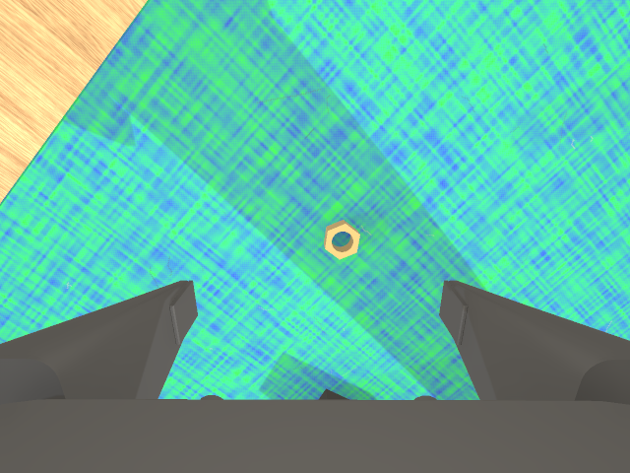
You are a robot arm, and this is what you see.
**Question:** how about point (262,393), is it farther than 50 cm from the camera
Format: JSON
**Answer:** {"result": false}

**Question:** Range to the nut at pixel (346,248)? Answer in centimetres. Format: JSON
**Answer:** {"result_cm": 19.8}

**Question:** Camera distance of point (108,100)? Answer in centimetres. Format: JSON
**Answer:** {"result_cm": 17.4}

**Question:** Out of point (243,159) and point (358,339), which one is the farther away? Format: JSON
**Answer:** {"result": "point (358,339)"}

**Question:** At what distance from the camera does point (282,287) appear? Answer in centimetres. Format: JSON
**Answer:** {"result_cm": 21.0}

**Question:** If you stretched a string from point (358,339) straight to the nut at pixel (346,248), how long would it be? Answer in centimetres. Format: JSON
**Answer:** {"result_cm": 6.9}

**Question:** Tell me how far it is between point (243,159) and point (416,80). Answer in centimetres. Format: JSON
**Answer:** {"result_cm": 10.5}

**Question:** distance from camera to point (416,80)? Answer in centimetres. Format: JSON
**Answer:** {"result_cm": 17.9}

